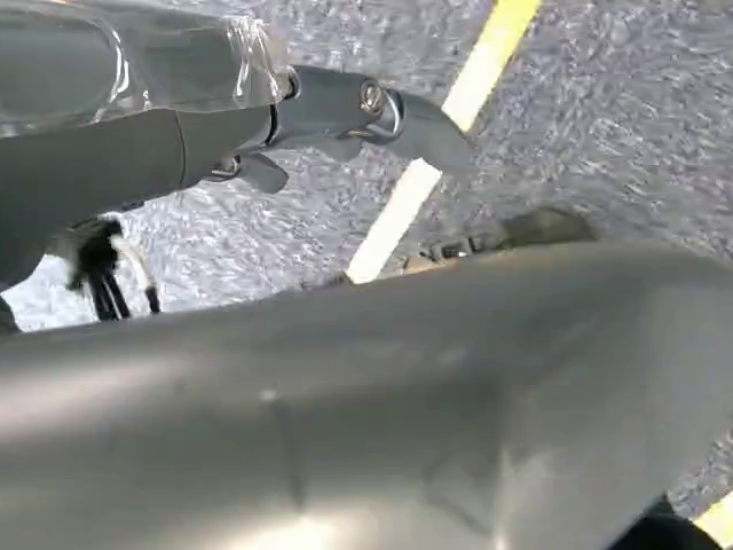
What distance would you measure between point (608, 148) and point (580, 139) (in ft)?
0.095

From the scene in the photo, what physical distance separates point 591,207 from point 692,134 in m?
0.108

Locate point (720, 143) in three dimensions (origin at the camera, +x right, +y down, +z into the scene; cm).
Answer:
(32.9, -12.2, 46.4)

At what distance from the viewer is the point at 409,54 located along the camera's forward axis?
1.858 ft

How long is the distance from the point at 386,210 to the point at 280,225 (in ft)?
0.535

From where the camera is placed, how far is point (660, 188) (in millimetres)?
492

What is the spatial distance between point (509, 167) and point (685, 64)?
18.0cm

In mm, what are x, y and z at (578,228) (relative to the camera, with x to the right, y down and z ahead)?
(227, -50, 532)

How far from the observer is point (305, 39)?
618mm

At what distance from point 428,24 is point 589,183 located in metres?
0.248

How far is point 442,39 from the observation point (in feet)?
1.795

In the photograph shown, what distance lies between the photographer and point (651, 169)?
0.491 meters

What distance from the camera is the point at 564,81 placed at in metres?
0.507

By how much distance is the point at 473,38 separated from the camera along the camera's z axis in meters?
0.534

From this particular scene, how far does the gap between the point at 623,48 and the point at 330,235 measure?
38.5cm

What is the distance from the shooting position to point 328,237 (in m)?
0.663

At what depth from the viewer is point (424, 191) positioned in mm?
596

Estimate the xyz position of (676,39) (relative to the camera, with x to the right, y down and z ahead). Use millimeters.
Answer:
(286, -218, 460)
